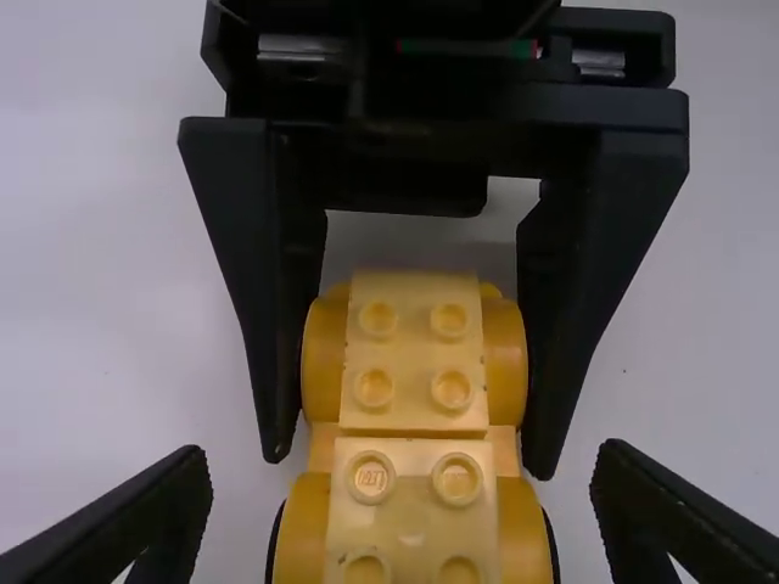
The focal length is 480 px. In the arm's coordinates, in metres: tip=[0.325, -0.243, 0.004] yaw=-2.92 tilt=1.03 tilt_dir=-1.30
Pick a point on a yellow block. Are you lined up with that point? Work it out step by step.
Yellow block: pixel (412, 499)
Where the gripper would land if lowered vertically: (402, 470)
Offset right in the picture: about 0.002 m
Offset up in the picture: about -0.006 m
Picture right, in the arm's axes = (cos(yaw), sin(yaw)) = (cos(-2.92), sin(-2.92)) = (-0.976, -0.220)
Picture up, in the arm's axes = (-sin(yaw), cos(yaw)) = (0.220, -0.976)
Move = offset right * picture right + offset up * picture up = 0.002 * (-0.976, -0.220) + (-0.006) * (0.220, -0.976) = (-0.003, 0.005) m
Target = tip + move = (0.325, -0.243) + (-0.003, 0.005) = (0.322, -0.238) m
Length of the move = sqrt((-0.003)^2 + 0.005^2) = 0.006 m
Lined up (within 0.02 m)? 0.006 < 0.02, so yes
